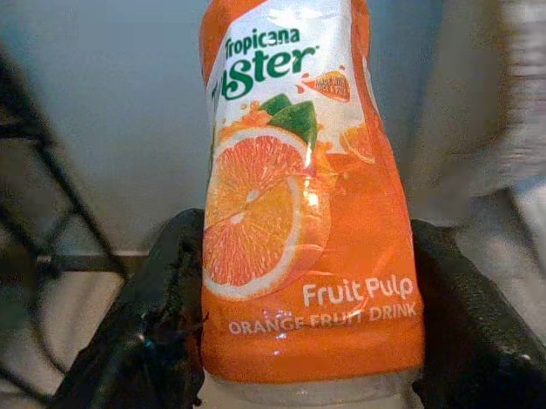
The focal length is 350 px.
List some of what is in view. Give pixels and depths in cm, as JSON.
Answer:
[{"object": "bottle", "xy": [300, 195], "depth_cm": 6.7}]

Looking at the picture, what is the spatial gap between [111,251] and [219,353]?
3.020 ft

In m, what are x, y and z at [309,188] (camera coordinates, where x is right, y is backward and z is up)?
(0.007, -0.068, 0.003)

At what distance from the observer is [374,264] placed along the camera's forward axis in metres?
0.064

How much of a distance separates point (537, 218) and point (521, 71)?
15.0 cm

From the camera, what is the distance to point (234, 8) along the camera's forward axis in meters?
0.092

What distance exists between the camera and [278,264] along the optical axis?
6.3cm

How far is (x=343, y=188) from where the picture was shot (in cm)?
6.9

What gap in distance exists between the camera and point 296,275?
0.063 meters

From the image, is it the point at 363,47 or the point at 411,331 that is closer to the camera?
the point at 411,331

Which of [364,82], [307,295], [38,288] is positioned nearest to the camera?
[307,295]

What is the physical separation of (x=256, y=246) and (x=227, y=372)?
0.89 inches

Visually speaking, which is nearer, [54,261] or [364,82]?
[364,82]

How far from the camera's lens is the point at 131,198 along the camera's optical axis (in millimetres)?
846

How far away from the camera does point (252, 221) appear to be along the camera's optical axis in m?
0.068

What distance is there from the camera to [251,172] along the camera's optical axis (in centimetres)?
7.3

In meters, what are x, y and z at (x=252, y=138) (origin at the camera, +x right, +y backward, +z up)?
(-0.004, -0.075, 0.014)

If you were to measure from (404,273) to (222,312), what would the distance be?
3.4 centimetres
